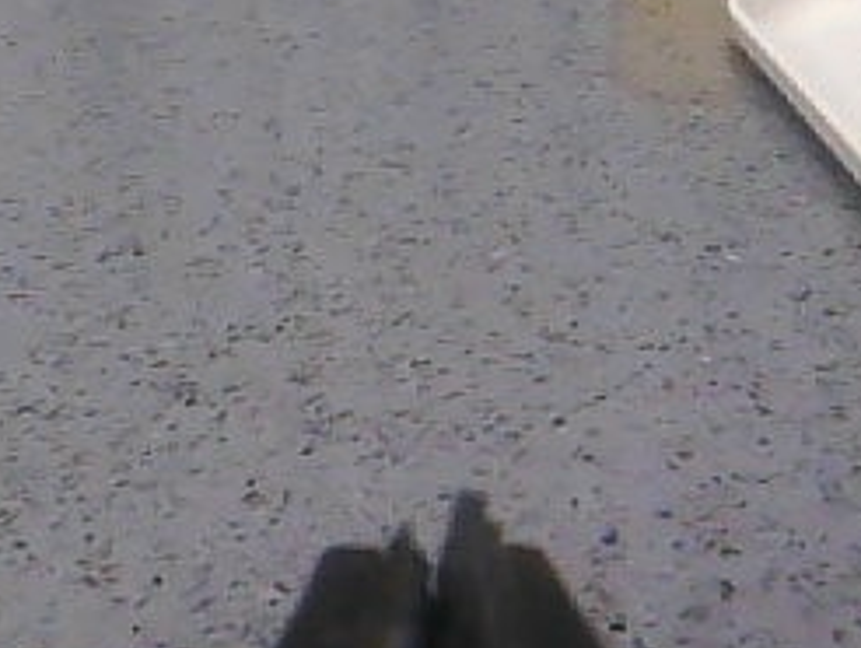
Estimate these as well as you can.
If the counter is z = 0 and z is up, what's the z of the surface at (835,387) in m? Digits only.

0.000

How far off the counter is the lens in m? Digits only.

0.150

